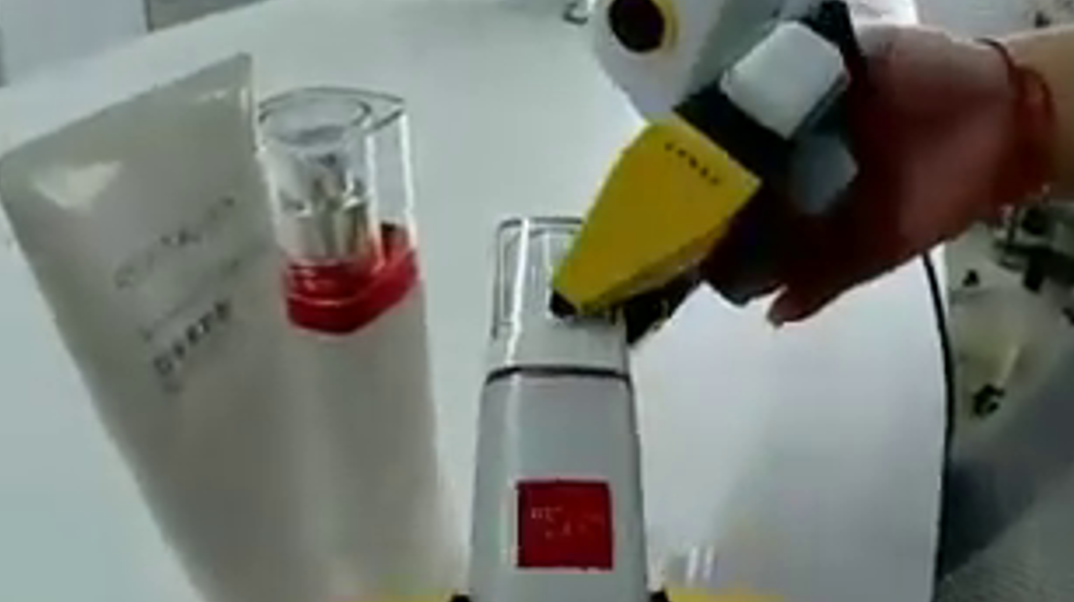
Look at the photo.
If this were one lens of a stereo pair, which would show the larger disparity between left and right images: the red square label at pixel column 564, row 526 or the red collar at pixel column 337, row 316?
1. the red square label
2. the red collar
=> 1.
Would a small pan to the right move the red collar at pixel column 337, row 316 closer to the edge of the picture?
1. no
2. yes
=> 2.
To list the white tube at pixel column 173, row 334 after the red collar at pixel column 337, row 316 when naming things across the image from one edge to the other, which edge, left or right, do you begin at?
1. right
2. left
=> 1.
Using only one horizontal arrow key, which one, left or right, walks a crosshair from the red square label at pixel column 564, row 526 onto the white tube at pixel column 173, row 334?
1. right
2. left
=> 2.
